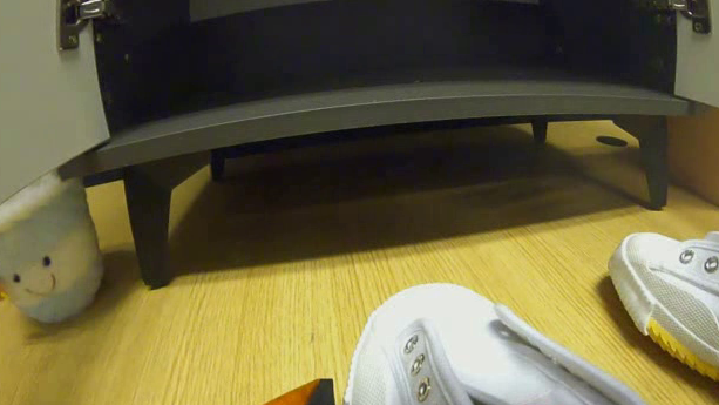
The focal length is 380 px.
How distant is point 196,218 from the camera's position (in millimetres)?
373

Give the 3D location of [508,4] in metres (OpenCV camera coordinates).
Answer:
(0.191, -0.307, 0.410)

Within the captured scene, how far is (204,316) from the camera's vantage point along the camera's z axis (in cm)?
23.1

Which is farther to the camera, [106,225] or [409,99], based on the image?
[106,225]

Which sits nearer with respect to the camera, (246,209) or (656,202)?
(656,202)

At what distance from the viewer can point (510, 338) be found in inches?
5.56

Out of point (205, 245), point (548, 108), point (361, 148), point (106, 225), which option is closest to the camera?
point (548, 108)

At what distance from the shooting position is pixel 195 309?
238 millimetres

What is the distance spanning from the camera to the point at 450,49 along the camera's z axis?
439 mm

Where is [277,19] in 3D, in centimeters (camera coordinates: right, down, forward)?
(-10.5, -25.3, 40.2)

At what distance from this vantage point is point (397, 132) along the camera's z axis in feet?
1.87

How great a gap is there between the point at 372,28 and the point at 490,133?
0.848ft

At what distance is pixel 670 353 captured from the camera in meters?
0.14

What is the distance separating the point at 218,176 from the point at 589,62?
496 mm

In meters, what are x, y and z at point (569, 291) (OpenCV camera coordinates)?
(0.135, 0.065, 0.209)

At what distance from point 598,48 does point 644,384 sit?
37.9 centimetres

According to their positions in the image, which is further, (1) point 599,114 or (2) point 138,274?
(2) point 138,274

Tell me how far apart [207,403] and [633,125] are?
1.263 feet

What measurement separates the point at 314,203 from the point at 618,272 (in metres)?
0.28

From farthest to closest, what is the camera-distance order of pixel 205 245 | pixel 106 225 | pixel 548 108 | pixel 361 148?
pixel 361 148 > pixel 106 225 > pixel 205 245 > pixel 548 108

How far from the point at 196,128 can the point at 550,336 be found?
0.782ft

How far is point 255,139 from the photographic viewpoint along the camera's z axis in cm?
19.8

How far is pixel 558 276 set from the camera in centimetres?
22.5
